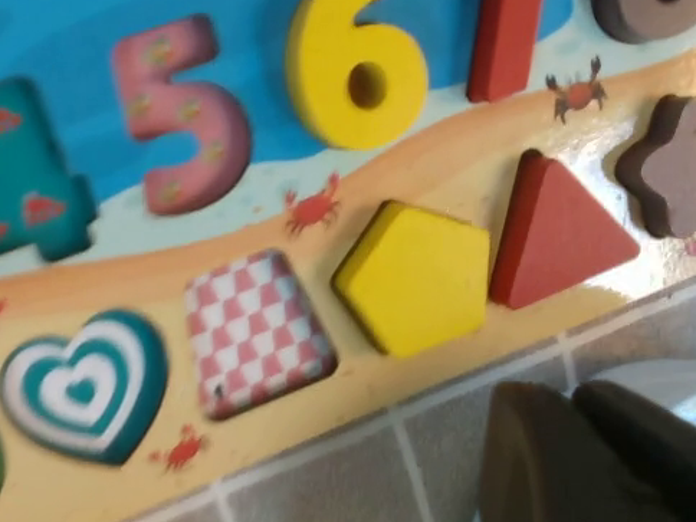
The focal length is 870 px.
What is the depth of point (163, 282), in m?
0.194
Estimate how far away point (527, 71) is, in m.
0.196
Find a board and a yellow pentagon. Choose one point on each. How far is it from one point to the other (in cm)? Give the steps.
Board: at (94, 150), depth ≈ 18.6 cm
Yellow pentagon: at (413, 279), depth ≈ 19.8 cm
Gap in the image plane ≈ 7.6 cm
Depth gap = 19.8 - 18.6 = 1.2 cm
Distance = sqrt(gap in the image plane^2 + depth gap^2) = sqrt(7.6^2 + 1.2^2) = 7.7 cm
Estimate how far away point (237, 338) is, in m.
0.200
